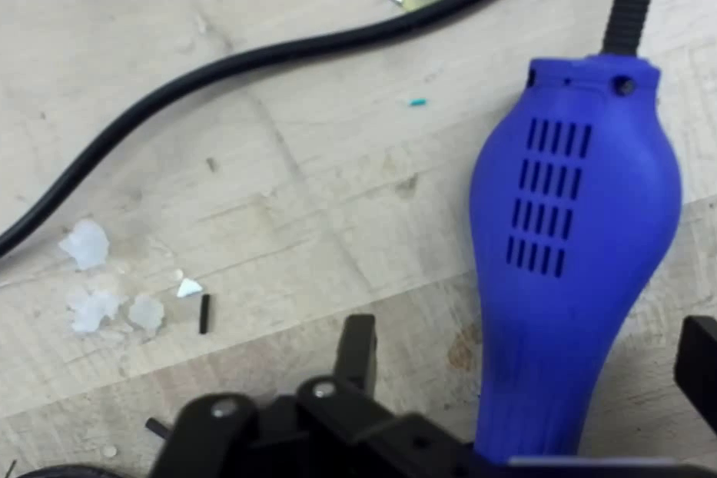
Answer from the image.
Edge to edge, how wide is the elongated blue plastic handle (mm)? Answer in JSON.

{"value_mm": 48}

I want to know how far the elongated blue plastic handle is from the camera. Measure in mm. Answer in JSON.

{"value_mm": 137}

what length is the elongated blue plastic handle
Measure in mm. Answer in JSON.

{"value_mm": 104}

